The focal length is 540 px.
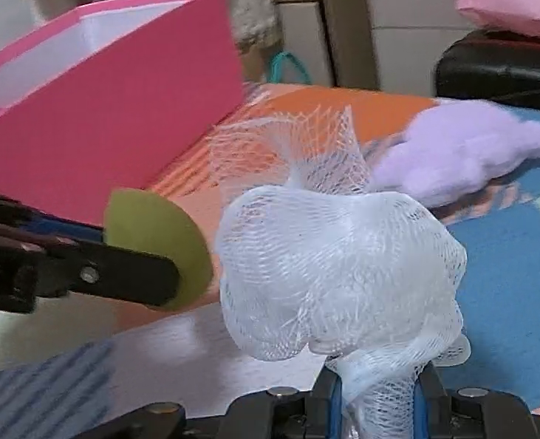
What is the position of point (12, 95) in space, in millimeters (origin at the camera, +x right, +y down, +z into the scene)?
(-263, -124, 503)

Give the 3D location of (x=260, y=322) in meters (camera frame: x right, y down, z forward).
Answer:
(-0.003, 0.025, 0.135)

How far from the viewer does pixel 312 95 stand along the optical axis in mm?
474

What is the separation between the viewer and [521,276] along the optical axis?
0.244 metres

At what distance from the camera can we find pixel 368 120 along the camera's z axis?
0.415 m

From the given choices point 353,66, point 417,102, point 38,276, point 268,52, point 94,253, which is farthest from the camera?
point 268,52

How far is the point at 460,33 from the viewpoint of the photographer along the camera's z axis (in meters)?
1.003

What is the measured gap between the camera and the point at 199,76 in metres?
0.440

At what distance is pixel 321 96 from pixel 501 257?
0.839 ft

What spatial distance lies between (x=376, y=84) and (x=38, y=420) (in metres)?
1.137

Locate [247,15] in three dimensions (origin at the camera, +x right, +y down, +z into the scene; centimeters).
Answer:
(-6.8, -50.2, 130.2)

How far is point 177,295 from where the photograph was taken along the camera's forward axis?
22.1 centimetres

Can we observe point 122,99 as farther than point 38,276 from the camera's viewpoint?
Yes

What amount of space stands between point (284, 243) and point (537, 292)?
0.160 m

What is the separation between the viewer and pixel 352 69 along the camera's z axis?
1.260 m

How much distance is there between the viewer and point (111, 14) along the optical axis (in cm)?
52.7

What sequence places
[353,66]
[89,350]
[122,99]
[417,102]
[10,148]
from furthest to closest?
[353,66], [417,102], [122,99], [10,148], [89,350]

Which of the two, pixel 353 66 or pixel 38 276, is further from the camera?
pixel 353 66

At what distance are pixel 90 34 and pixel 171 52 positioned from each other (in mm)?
212

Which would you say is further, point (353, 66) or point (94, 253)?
point (353, 66)

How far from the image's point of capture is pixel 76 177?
353 millimetres

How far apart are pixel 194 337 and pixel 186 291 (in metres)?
0.051

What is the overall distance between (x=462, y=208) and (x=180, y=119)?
23.6 centimetres
